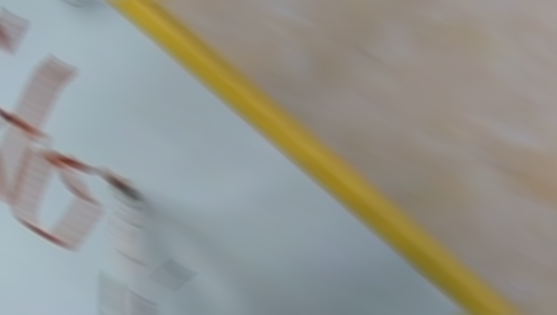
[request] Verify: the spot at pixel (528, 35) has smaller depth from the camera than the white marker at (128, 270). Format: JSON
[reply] {"result": false}
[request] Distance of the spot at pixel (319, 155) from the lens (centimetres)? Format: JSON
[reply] {"result_cm": 15.8}
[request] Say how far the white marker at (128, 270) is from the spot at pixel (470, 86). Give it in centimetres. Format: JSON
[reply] {"result_cm": 30.9}
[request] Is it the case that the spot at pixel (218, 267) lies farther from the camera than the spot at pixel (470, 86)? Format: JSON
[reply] {"result": false}
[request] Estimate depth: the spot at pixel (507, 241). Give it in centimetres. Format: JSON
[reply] {"result_cm": 40.4}
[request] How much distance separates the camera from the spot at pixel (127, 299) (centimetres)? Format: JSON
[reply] {"result_cm": 14.5}
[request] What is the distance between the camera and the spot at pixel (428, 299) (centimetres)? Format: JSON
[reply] {"result_cm": 15.6}
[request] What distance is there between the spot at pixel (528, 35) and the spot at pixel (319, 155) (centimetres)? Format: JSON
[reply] {"result_cm": 31.4}
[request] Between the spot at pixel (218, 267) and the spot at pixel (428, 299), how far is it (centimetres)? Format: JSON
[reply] {"result_cm": 5.1}
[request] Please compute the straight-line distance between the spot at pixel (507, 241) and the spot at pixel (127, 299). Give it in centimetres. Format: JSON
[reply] {"result_cm": 30.3}
